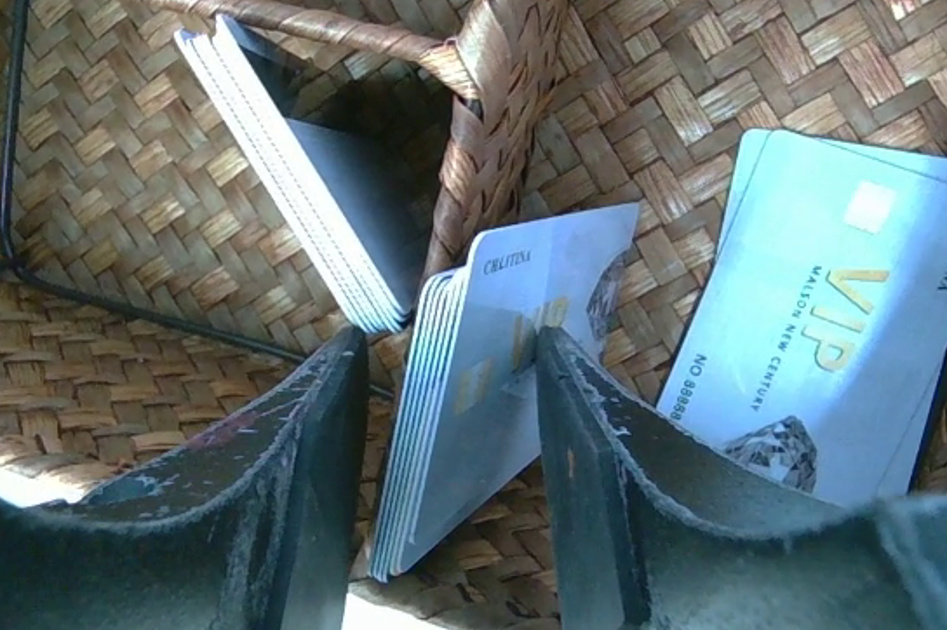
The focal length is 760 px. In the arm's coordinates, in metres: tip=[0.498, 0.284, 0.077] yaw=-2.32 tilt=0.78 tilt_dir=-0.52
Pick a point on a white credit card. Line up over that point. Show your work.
White credit card: pixel (859, 241)
Spot straight below the gripper: (452, 340)
Error right in the picture ~ 0.086 m
Error up in the picture ~ 0.017 m
Picture right, in the arm's axes = (cos(yaw), sin(yaw)) = (cos(-2.32), sin(-2.32)) = (-0.681, -0.732)
Picture up, in the arm's axes = (-sin(yaw), cos(yaw)) = (0.732, -0.681)
Move = error right * picture right + error up * picture up = 0.086 * (-0.681, -0.732) + 0.017 * (0.732, -0.681) = (-0.046, -0.075) m
New position = tip + move = (0.498, 0.284) + (-0.046, -0.075) = (0.452, 0.209) m
Distance to move = sqrt((-0.046)**2 + (-0.075)**2) = 0.088 m
Already lined up (within 0.02 m)? 0.088 >= 0.02, so no
